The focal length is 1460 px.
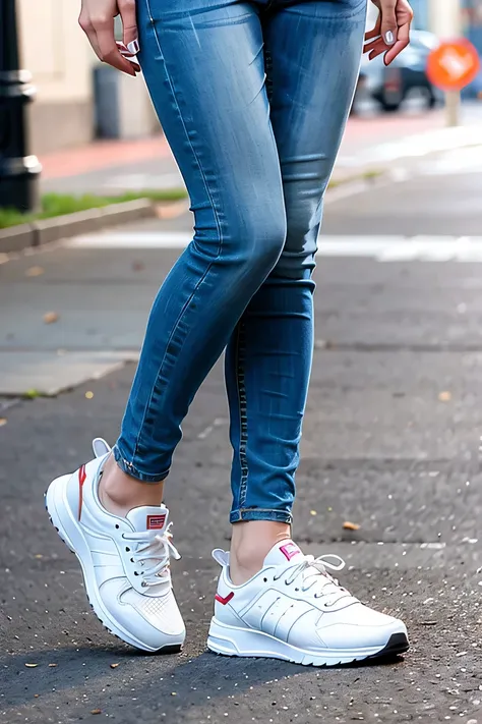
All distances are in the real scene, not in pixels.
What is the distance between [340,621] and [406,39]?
102 centimetres

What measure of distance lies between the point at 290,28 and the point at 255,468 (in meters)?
0.71

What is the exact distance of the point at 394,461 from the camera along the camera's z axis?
3.94m

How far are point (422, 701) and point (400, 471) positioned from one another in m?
1.67

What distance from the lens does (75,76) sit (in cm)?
2084

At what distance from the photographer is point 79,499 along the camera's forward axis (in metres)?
2.52

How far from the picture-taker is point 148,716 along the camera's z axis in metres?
2.14

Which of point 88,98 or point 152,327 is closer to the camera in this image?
point 152,327

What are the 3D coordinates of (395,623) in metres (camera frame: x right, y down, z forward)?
(0.25, 0.42, 2.34)

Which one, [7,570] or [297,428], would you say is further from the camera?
[7,570]

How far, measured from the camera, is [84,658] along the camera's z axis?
2420 millimetres

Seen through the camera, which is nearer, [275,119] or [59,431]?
[275,119]

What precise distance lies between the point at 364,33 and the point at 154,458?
2.63 ft

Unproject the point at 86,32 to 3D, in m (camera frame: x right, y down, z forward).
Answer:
(-0.25, -0.52, 2.33)

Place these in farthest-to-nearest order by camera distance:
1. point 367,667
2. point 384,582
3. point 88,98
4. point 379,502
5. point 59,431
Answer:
point 88,98, point 59,431, point 379,502, point 384,582, point 367,667

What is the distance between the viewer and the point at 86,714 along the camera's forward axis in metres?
2.16

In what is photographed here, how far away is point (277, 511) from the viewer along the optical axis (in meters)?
2.40

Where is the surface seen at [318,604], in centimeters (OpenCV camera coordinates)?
(13, 40, 239)

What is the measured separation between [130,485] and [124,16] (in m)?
0.76

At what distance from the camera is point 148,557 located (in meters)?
2.44

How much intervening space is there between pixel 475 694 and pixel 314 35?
106cm

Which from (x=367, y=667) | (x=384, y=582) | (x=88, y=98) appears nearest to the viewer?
(x=367, y=667)

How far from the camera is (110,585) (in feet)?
8.03
